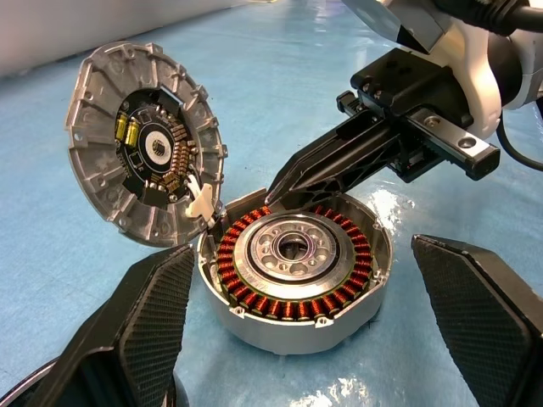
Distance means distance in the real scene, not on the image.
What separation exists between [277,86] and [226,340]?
13.40 inches

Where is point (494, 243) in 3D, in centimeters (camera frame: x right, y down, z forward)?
(13.7, 2.0, 20.8)

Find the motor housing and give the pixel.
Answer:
[297,281]

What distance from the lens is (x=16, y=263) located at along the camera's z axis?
0.204m

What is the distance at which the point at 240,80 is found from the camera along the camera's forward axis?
0.435 m

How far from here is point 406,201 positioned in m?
0.243

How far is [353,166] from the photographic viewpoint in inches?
6.40

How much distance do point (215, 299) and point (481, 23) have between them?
0.145 metres

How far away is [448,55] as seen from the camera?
0.143m

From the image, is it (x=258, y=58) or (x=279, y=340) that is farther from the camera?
(x=258, y=58)

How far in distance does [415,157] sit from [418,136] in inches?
0.97

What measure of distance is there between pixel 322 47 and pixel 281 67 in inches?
4.30

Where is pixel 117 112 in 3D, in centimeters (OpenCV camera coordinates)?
(-6.3, -4.0, 13.2)

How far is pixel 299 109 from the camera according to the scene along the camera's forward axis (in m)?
0.366

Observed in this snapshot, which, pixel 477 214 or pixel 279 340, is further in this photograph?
pixel 477 214

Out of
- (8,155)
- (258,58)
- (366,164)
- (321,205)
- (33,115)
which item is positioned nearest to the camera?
(366,164)

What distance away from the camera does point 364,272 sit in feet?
0.514

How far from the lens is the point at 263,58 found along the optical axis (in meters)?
0.503
